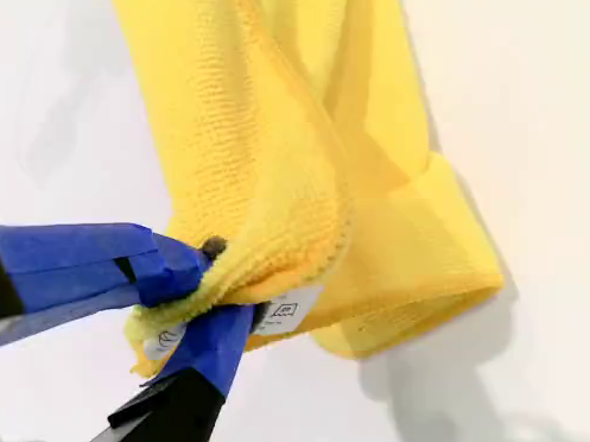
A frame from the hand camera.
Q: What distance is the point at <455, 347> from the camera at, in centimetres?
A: It's roughly 22.9 centimetres from the lens.
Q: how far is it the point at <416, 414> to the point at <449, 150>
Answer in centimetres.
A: They're about 11.6 centimetres apart.
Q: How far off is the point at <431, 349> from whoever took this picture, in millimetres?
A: It's about 233 millimetres away.
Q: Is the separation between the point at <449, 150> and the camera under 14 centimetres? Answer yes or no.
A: no
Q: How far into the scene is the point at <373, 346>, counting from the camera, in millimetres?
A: 241 millimetres, roughly.
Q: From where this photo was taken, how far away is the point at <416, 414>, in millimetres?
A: Estimated at 236 millimetres.
